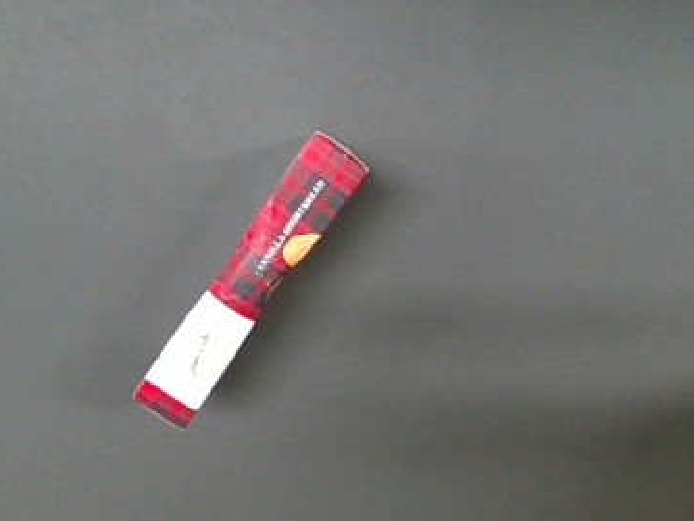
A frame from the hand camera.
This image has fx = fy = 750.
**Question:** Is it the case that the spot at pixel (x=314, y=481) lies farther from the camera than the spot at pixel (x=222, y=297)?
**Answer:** Yep.

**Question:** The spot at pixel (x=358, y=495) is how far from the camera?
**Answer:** 59.0 cm.

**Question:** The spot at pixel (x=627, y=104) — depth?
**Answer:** 54.6 cm.

